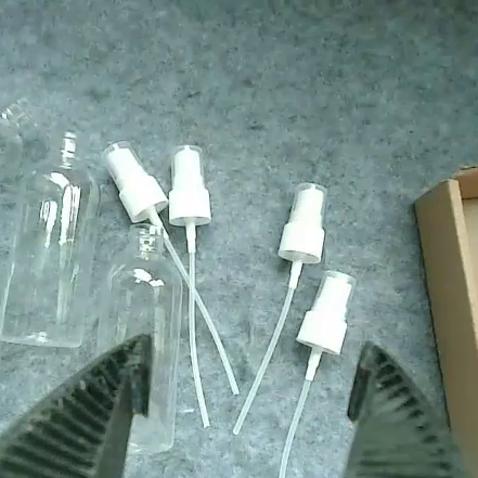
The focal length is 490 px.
Operator: depth of the shallow brown cardboard box
Use centimetres. Roughly is fine.
Robot: 23 cm
Operator: What's the overall length of the bottle at (44, 306)? Use centimetres. Roughly is fine.
Robot: 12 cm
Operator: the bottle at (44, 306) how wide
Use centimetres. Roughly is fine.
Robot: 4 cm
Operator: What's the camera's distance to the bottle at (44, 306)? Use centimetres. Roughly is fine.
Robot: 27 cm
Operator: How far off is the long thin tube at (297, 265) from whoever took this picture? Use centimetres. Roughly is fine.
Robot: 26 cm
